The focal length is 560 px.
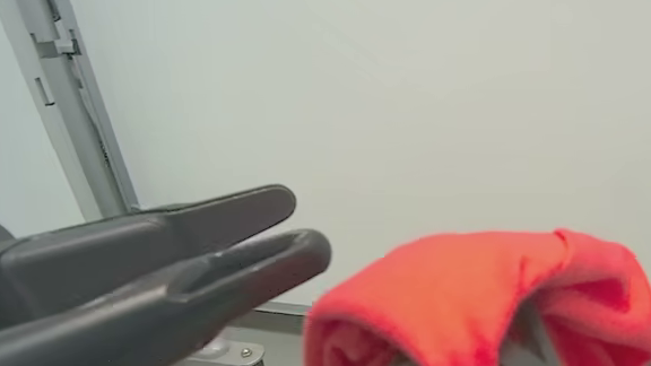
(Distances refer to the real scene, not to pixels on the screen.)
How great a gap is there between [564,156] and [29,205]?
0.640 meters

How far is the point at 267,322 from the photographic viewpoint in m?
0.984

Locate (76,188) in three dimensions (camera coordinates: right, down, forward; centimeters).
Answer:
(-31.5, 1.0, 80.8)

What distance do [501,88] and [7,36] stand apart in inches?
22.08

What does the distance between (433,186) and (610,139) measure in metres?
0.226

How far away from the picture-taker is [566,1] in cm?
54.8

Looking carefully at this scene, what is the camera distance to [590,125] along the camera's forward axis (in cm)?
58.4

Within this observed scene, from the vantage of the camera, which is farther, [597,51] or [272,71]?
[272,71]

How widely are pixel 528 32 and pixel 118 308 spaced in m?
0.560

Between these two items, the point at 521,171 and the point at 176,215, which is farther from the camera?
the point at 521,171

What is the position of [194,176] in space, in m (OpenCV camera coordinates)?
(-0.182, -0.006, 0.868)

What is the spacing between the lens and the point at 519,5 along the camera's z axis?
570 mm

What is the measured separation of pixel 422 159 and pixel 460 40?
0.512ft

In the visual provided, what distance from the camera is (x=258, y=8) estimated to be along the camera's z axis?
70.8 centimetres

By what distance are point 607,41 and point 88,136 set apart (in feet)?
2.303

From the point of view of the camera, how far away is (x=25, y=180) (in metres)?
0.748

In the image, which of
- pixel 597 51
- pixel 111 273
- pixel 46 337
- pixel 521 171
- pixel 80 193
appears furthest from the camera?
pixel 80 193

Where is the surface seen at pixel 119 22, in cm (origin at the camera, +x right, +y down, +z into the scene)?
(-25.7, -20.5, 80.6)

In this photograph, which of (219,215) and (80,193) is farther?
(80,193)

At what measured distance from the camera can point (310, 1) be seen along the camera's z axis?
675 mm

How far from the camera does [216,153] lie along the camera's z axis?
2.730 ft

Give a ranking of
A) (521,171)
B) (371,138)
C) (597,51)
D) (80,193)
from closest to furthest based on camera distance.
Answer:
(597,51)
(521,171)
(371,138)
(80,193)

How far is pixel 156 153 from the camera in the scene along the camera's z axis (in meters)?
0.880
